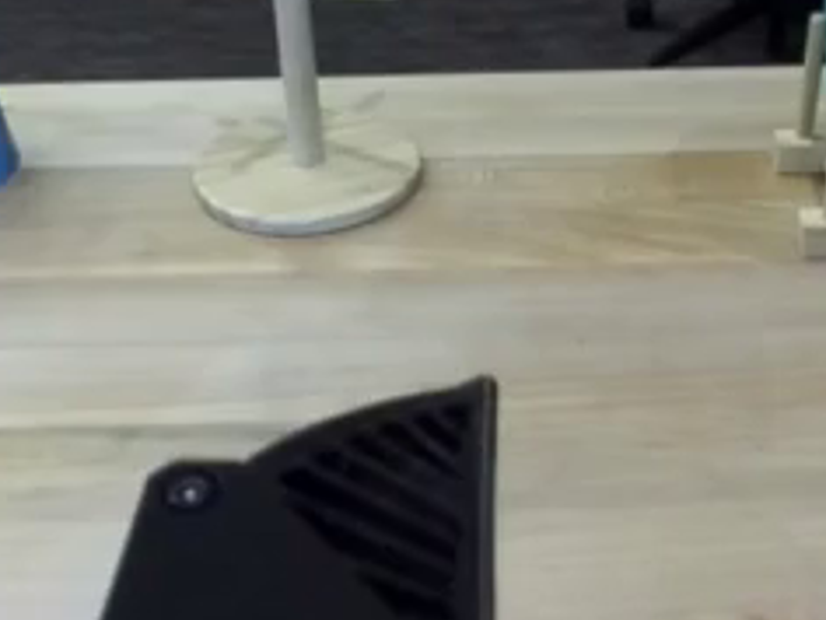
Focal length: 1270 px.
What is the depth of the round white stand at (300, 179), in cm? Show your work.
Actual size ≈ 9.8 cm
Edges: (198, 192), (421, 165)
Apparent size = √((421 - 198)² + (192 - 165)²) = 225 px
Distance = focal length × actual size / apparent size = 1270 × 9.8 / 225 = 55.3 cm
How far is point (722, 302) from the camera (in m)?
0.498
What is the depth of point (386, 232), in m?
0.544
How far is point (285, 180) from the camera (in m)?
0.563
